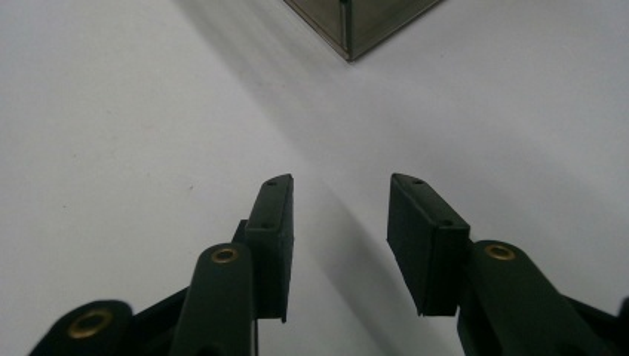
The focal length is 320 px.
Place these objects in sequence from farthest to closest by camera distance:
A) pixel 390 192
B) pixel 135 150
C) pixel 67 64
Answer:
pixel 67 64 > pixel 135 150 > pixel 390 192

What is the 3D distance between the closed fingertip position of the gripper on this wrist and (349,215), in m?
0.023

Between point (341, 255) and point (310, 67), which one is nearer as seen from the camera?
point (341, 255)

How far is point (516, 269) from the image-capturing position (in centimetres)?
6.2

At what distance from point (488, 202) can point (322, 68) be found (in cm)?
9.7

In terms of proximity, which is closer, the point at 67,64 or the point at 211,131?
the point at 211,131

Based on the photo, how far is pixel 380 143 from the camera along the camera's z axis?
0.142m

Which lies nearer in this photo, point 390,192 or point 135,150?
point 390,192

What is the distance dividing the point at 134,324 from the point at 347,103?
0.400ft

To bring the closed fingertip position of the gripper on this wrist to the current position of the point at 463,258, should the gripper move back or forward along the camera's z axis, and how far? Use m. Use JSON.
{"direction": "back", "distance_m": 0.042}

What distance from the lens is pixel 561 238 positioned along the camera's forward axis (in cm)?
12.1

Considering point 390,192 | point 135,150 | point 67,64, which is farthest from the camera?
point 67,64

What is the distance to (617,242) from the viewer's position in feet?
0.388

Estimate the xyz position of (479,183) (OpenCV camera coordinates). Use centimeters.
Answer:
(6.8, 0.2, 13.1)

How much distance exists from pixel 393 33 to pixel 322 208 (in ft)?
0.317

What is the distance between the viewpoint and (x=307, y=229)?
13.3 centimetres

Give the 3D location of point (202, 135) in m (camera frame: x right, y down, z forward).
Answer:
(-0.053, -0.020, 0.154)

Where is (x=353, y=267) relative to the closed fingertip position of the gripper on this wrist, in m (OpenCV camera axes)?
(0.007, 0.028, 0.013)

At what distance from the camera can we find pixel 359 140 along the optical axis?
144 millimetres

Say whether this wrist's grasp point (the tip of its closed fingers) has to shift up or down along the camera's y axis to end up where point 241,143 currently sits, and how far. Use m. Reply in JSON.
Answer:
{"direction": "up", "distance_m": 0.023}

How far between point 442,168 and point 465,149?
0.044 ft

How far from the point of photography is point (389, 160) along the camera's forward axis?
0.456 feet

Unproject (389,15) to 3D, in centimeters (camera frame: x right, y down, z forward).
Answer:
(3.4, -7.4, 14.6)

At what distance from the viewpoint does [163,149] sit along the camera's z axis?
0.505 feet

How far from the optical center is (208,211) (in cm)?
14.0

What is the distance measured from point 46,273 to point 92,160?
0.176ft

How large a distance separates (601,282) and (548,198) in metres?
0.033
